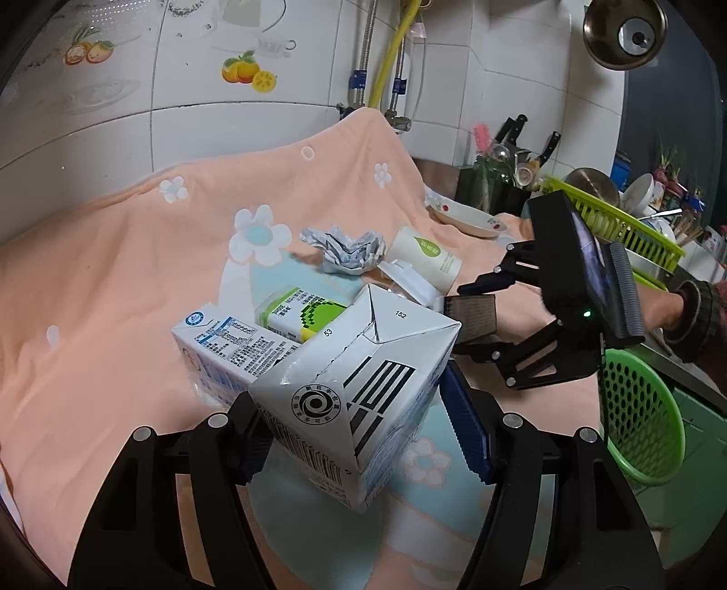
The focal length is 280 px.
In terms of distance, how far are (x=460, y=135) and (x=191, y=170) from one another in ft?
2.137

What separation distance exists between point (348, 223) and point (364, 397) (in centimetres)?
40.8

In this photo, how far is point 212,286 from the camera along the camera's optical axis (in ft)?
0.990

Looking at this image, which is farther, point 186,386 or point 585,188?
point 585,188

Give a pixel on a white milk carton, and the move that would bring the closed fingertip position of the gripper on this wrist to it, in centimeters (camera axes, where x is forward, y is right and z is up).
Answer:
(359, 386), offset (-5.5, -0.2, 0.9)

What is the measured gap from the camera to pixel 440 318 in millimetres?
98

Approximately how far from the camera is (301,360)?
81 millimetres

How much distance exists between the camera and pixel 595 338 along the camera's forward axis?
14.2 centimetres

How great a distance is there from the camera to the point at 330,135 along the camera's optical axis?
1.408ft

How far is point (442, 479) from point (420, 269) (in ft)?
0.715

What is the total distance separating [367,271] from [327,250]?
6.4 cm

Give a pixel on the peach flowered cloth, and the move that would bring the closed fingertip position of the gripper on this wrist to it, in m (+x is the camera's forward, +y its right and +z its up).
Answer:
[136,254], offset (0.098, -0.250, 0.077)

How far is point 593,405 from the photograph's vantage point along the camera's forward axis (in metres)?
0.208

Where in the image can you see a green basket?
(645,431)

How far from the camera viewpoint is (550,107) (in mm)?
586

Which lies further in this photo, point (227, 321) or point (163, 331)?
point (163, 331)

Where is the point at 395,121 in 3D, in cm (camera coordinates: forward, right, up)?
(55.5, 6.8, 39.4)

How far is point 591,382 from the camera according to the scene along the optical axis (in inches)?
9.23

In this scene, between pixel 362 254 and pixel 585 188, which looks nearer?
pixel 362 254

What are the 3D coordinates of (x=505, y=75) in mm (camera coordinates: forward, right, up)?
(607, 447, 698)
